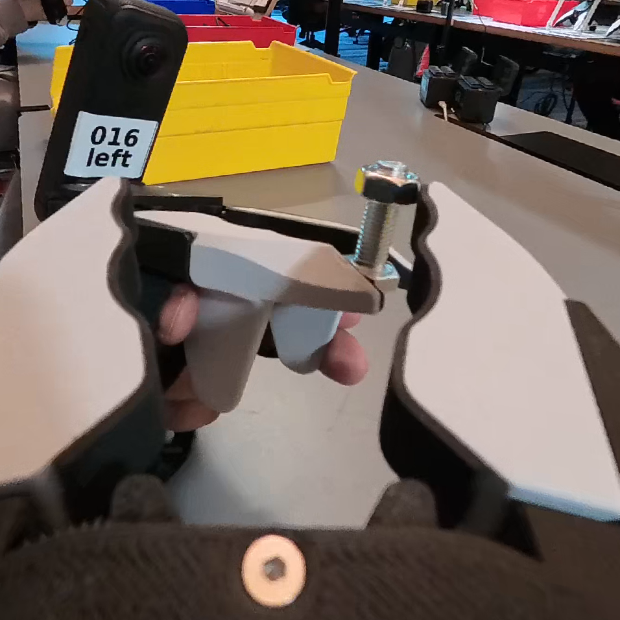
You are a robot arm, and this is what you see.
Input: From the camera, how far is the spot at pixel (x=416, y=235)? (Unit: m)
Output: ~0.118 meters
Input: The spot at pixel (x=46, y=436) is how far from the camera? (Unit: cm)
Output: ~6.9 centimeters
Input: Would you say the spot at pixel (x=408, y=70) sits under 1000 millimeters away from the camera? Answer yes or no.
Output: No
